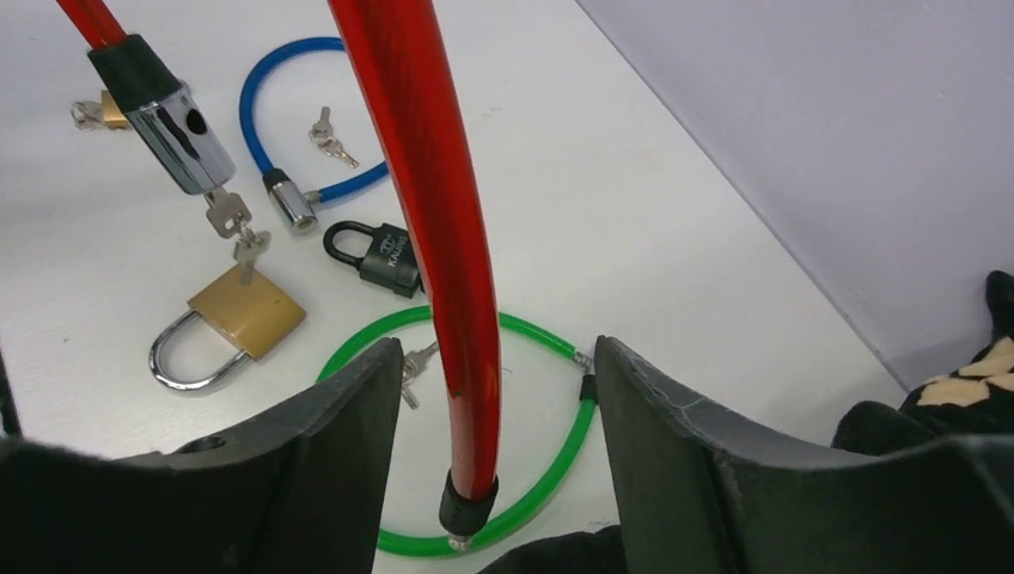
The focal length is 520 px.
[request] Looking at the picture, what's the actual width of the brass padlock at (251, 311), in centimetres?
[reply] 5.8 centimetres.
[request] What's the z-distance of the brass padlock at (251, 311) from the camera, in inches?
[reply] 14.9 inches.
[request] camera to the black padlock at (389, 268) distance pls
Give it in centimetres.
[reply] 41.9 centimetres.
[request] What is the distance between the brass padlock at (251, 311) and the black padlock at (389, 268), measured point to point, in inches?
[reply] 4.2 inches.
